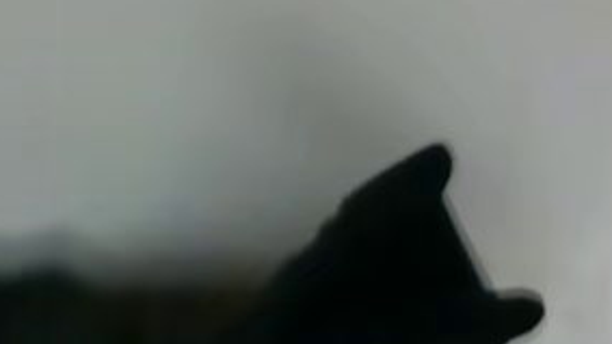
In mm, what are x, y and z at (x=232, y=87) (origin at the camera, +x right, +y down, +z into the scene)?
(-44, -51, 422)

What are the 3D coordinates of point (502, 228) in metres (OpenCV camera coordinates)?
(0.153, 0.044, 0.551)

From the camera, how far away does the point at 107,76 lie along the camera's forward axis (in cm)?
41.1

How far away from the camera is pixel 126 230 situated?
0.53m

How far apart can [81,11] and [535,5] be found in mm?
248

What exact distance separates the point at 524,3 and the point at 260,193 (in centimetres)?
22.2

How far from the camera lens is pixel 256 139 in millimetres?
460

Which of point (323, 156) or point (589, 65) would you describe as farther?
point (323, 156)

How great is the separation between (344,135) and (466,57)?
0.09 meters

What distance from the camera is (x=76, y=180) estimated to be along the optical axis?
48.3 cm

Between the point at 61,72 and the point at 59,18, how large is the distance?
0.04 m

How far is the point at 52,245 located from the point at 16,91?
0.17 meters

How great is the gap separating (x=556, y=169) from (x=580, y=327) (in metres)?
0.14

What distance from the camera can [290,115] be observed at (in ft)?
1.46

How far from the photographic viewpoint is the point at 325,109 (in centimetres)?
44.1

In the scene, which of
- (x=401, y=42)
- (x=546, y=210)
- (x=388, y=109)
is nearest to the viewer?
(x=401, y=42)

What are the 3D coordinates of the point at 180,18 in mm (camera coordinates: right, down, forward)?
(-69, -84, 382)

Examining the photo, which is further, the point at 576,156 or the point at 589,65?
the point at 576,156

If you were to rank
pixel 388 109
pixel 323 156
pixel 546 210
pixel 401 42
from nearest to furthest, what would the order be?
pixel 401 42 → pixel 388 109 → pixel 323 156 → pixel 546 210

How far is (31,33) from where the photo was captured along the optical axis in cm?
38.5

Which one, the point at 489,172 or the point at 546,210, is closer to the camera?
the point at 489,172

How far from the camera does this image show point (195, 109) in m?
0.44

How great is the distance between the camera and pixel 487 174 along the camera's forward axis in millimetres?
499
